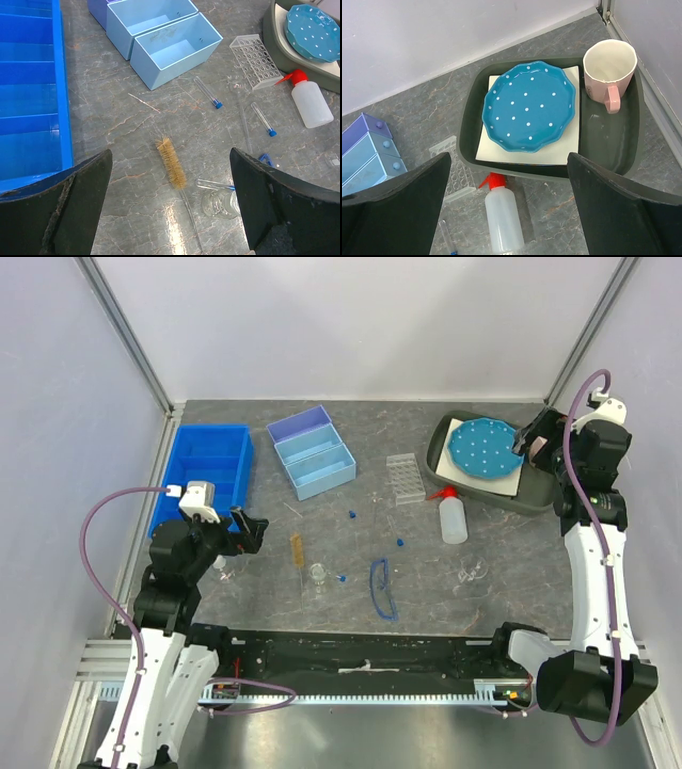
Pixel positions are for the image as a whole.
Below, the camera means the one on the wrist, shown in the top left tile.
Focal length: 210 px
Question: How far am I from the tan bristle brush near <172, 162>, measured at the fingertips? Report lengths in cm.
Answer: From the fingertips, the distance to the tan bristle brush near <172, 162> comes to 20.4 cm.

